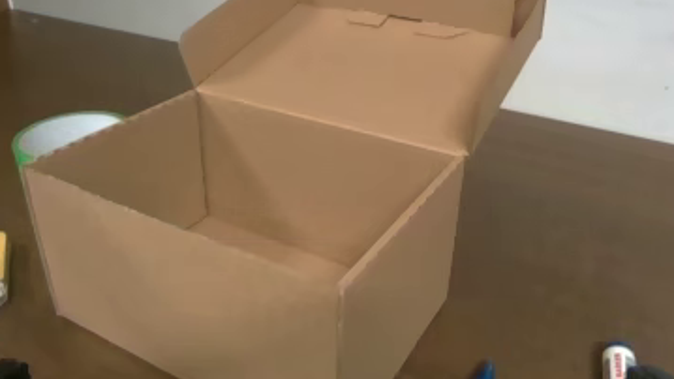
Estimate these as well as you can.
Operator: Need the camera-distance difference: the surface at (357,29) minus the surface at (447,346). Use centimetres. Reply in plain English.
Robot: Compared with the surface at (447,346), the surface at (357,29) is farther from the lens by 9.6 centimeters.
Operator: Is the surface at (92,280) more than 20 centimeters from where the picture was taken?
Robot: Yep
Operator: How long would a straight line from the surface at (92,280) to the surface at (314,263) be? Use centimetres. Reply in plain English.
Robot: In the real scene, the surface at (92,280) and the surface at (314,263) are separated by 14.3 centimeters, point to point.
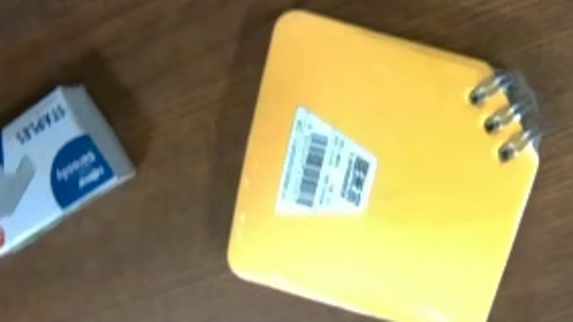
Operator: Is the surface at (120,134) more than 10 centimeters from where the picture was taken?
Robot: Yep
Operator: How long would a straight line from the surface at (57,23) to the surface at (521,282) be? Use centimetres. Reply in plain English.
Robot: In the real scene, the surface at (57,23) and the surface at (521,282) are separated by 16.1 centimeters, point to point.
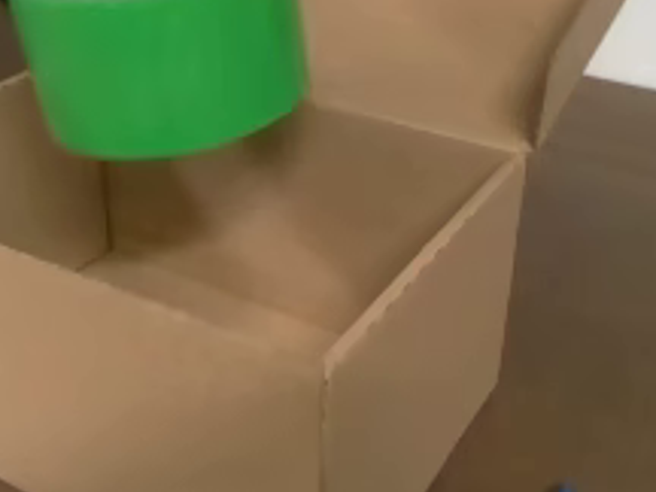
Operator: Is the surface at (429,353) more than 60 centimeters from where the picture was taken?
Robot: Nope
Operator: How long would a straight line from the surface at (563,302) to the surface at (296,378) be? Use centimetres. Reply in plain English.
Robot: In the real scene, the surface at (563,302) and the surface at (296,378) are separated by 22.3 centimeters, point to point.
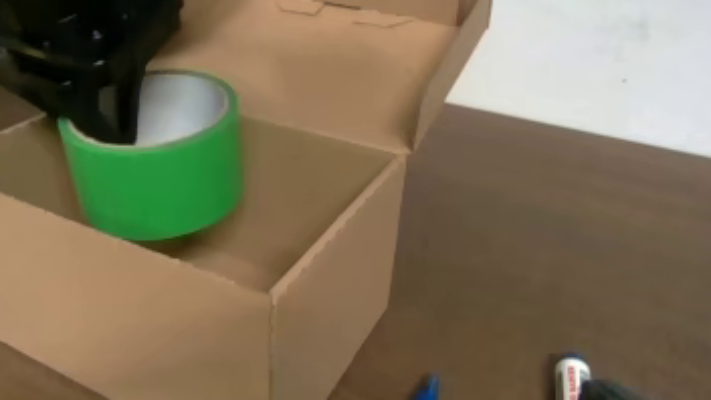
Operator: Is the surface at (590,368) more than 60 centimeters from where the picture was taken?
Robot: Nope
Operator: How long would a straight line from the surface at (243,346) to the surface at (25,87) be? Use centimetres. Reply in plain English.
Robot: In the real scene, the surface at (243,346) and the surface at (25,87) are separated by 15.6 centimeters, point to point.
